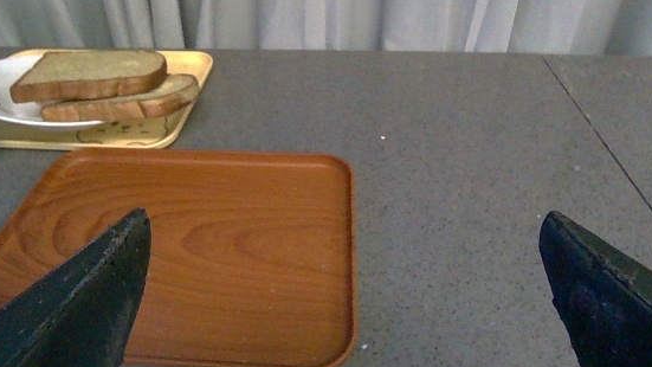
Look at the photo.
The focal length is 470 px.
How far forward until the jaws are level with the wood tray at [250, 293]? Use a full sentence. The axial distance from the jaws to the wood tray at [250, 293] is 17.1cm.
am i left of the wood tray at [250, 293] no
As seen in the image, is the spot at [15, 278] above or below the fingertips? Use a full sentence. The spot at [15, 278] appears below the fingertips in the image.
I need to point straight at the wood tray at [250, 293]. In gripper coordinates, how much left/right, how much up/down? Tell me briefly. The gripper should go 5.2cm to the left and 22.9cm down.
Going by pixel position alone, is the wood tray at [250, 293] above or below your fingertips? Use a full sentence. In the camera image, the wood tray at [250, 293] is below the fingertips.
